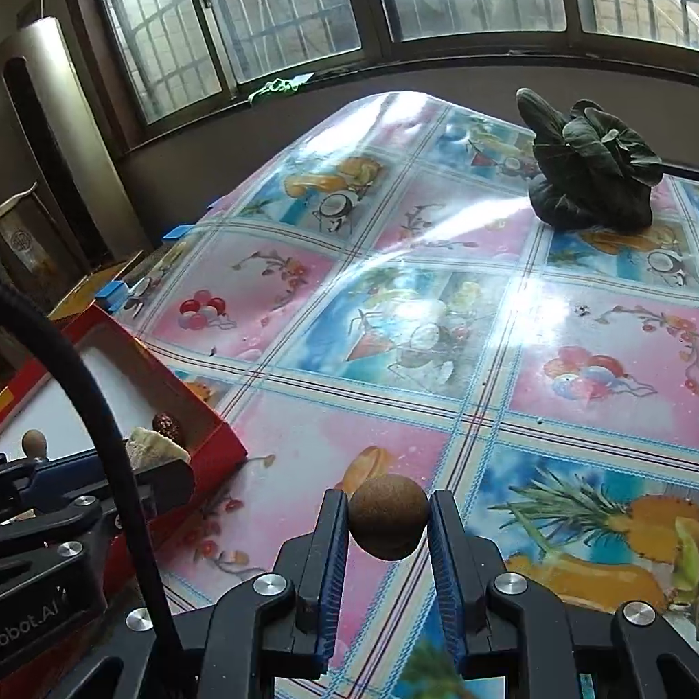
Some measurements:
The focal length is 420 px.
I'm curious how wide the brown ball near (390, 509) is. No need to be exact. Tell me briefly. The brown ball near (390, 509) measures 2 cm across.
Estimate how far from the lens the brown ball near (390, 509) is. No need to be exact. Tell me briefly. The brown ball near (390, 509) sits 11 cm from the camera.
